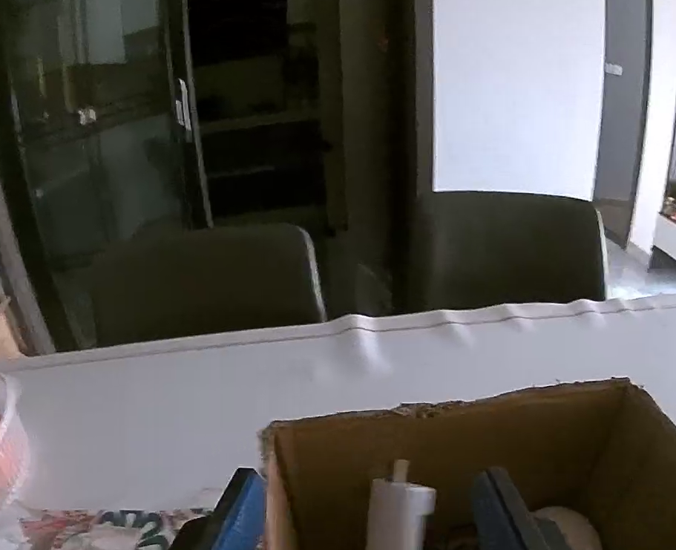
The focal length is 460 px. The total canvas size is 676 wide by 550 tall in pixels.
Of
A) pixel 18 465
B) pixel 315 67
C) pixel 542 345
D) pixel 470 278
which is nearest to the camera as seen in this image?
pixel 18 465

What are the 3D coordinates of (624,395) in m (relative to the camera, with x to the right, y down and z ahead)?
(0.183, 0.070, 0.243)

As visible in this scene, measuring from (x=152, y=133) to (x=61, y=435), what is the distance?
115.1cm

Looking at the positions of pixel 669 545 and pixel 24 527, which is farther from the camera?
pixel 24 527

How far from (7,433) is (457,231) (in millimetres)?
736

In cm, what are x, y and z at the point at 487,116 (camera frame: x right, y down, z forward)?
(44.6, -50.6, 130.8)

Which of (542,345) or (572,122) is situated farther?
(572,122)

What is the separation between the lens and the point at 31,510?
0.343 meters

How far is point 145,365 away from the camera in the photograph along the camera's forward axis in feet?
1.839

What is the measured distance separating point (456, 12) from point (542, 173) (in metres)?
0.600

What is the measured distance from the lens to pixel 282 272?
2.123 feet

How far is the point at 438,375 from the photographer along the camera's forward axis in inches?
19.59

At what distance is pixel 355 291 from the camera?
5.851 ft

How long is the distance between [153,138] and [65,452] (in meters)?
1.179

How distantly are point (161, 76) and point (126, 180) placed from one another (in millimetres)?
368

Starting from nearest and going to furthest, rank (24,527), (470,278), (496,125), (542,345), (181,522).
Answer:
(24,527) → (181,522) → (542,345) → (470,278) → (496,125)

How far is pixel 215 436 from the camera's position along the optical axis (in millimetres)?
433

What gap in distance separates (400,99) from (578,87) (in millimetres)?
593

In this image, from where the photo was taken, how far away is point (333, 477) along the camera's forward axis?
25.2 cm

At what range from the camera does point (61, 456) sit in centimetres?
41.1

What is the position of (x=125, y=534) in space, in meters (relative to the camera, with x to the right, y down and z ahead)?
(-0.176, 0.196, 0.292)

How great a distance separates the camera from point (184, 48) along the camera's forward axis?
124.2 centimetres
